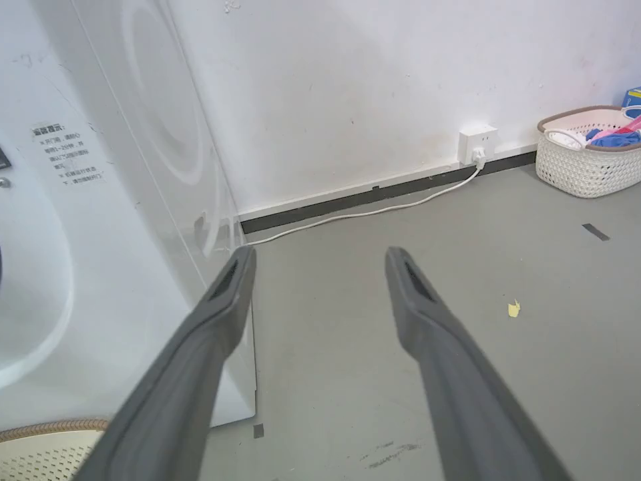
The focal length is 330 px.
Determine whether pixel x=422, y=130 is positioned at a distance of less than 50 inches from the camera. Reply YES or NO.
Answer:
YES.
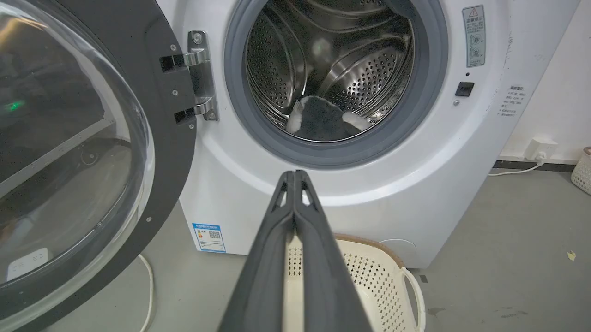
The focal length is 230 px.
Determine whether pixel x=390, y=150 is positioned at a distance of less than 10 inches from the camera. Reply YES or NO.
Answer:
NO.
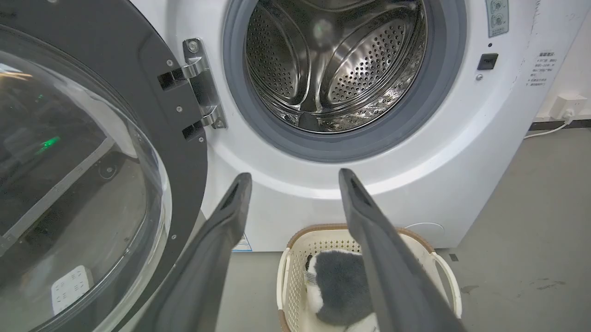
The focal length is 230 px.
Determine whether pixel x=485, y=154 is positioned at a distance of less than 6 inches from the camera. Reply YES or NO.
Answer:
NO.
